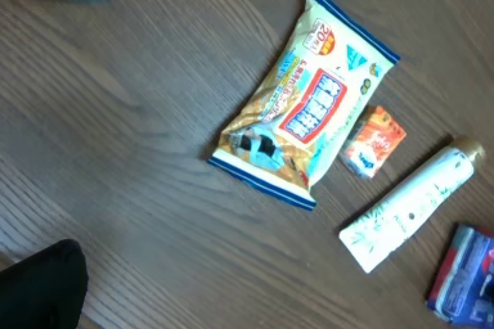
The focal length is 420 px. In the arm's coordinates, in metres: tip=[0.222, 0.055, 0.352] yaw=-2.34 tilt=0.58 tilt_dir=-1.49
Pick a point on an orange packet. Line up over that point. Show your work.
Orange packet: pixel (377, 136)
Where the gripper would land: (156, 139)
Error right in the image: about 0.247 m
Error up in the image: about 0.000 m
Image right, in the arm's axes = (cos(yaw), sin(yaw)) = (cos(-2.34), sin(-2.34)) = (-0.696, -0.718)
Image up, in the arm's axes = (-sin(yaw), cos(yaw)) = (0.718, -0.696)
Move = error right * image right + error up * image up = 0.247 * (-0.696, -0.718) + 0.000 * (0.718, -0.696) = (-0.172, -0.177) m
Target = tip + move = (0.222, 0.055) + (-0.172, -0.177) = (0.050, -0.122) m
Distance to move = sqrt((-0.172)^2 + (-0.177)^2) = 0.247 m
Lined up before the move (within 0.02 m)? 0.247 >= 0.02, so no
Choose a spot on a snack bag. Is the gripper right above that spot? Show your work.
Snack bag: pixel (283, 139)
Where the gripper would land: (156, 139)
Error right in the image: about 0.132 m
Error up in the image: about -0.001 m
Image right, in the arm's axes = (cos(yaw), sin(yaw)) = (cos(-2.34), sin(-2.34)) = (-0.696, -0.718)
Image up, in the arm's axes = (-sin(yaw), cos(yaw)) = (0.718, -0.696)
Move = error right * image right + error up * image up = 0.132 * (-0.696, -0.718) + (-0.001) * (0.718, -0.696) = (-0.093, -0.094) m
Target = tip + move = (0.222, 0.055) + (-0.093, -0.094) = (0.129, -0.039) m
Distance to move = sqrt((-0.093)^2 + (-0.094)^2) = 0.132 m
Lined up (within 0.02 m)? 0.132 >= 0.02, so no
